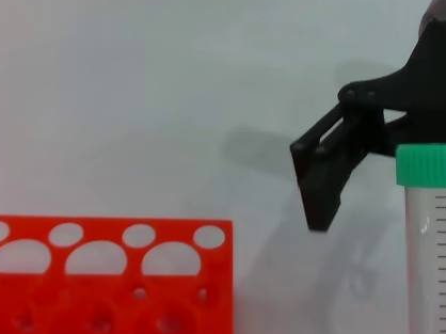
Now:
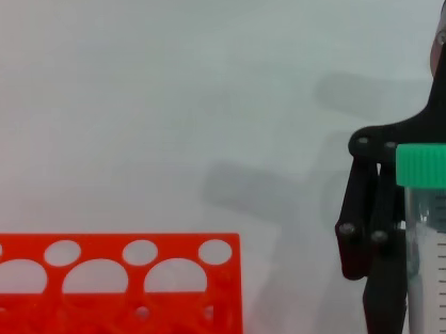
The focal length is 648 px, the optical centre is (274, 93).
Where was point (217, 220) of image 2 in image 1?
[216, 207]
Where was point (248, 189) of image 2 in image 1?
[246, 178]
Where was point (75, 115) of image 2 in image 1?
[81, 106]
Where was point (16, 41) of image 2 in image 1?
[25, 34]
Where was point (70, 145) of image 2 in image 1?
[77, 134]
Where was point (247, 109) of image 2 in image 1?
[247, 103]
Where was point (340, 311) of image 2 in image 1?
[332, 293]
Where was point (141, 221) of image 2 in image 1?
[143, 206]
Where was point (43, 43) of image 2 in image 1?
[51, 36]
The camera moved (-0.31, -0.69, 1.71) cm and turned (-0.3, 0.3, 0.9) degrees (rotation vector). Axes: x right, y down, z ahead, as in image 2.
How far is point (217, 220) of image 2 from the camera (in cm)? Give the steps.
In image 1: (216, 207)
Lens distortion: small
With the camera's turn undone = (216, 207) rotated by (0.3, -0.3, -0.9) degrees = (214, 204)
Shift in y = 204 - 220 = -16 px
Pixels from centre = 204 - 93 = 111 px
Depth = (focal length * move down - pixels from centre * move ahead) / shift = (648 * (-0.69) - 111 * 1.71) / (-16) = (-447.12 - 189.81) / (-16) = -636.93 / (-16) = 39.8 cm
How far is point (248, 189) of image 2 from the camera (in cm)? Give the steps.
In image 1: (246, 178)
Lens distortion: small
With the camera's turn undone = (246, 178) rotated by (0.3, -0.3, -0.9) degrees = (244, 175)
Shift in y = 175 - 189 = -14 px
Pixels from centre = 175 - 93 = 82 px
Depth = (focal length * move down - pixels from centre * move ahead) / shift = (648 * (-0.69) - 82 * 1.71) / (-14) = (-447.12 - 140.22) / (-14) = -587.34 / (-14) = 42.0 cm
